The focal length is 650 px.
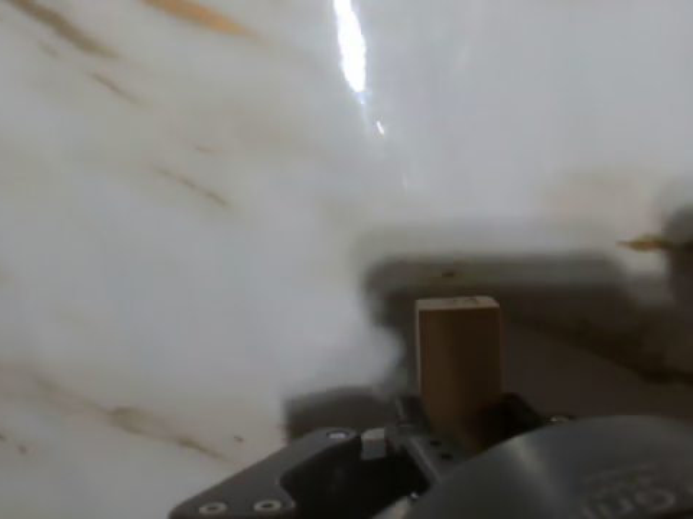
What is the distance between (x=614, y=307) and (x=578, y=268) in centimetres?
2.1

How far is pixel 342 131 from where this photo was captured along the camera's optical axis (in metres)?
0.241

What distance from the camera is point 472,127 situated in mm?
239

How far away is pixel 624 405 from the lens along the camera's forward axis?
0.831 ft

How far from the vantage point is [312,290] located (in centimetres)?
25.1

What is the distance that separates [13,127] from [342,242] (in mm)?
130

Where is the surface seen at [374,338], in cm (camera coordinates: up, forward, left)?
(-3.1, 25.3, -1.1)

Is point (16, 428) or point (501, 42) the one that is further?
point (16, 428)

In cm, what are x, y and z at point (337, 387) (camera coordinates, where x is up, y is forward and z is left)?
(-5.0, 25.7, 0.4)

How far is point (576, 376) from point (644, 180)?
0.078 meters

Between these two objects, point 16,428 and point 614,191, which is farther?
point 16,428

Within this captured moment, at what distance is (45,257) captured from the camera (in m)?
0.253

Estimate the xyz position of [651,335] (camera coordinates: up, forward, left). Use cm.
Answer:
(-2.9, 24.8, -11.6)

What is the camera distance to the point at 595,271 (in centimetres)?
24.6

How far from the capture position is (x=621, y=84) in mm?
234

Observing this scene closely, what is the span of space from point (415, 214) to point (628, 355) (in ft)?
0.322

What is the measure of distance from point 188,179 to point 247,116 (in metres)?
0.033

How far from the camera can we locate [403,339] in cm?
25.3

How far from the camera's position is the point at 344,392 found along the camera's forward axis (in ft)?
0.844

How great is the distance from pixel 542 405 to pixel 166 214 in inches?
6.41
